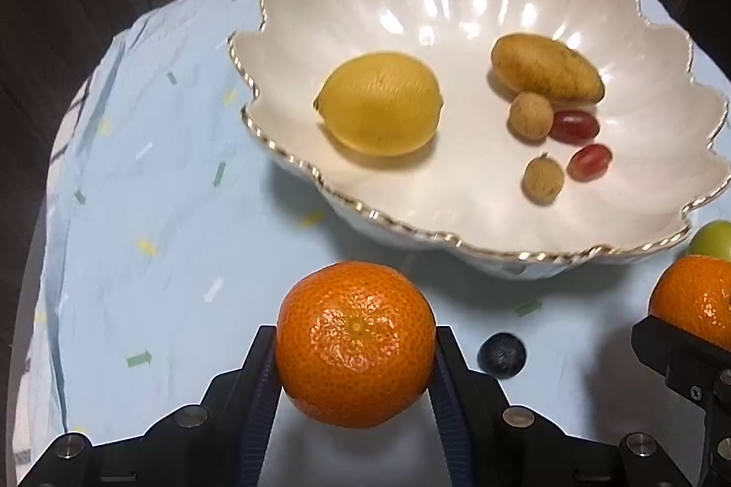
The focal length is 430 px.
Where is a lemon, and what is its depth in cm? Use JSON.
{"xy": [379, 104], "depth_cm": 19.1}
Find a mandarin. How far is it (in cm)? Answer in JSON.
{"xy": [356, 329], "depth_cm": 10.0}
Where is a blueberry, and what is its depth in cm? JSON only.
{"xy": [502, 357], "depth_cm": 17.0}
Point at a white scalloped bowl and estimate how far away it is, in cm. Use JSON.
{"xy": [437, 1], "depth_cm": 27.9}
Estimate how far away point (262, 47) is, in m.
0.21
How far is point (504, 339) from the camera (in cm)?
17.5
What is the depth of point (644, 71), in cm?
22.5
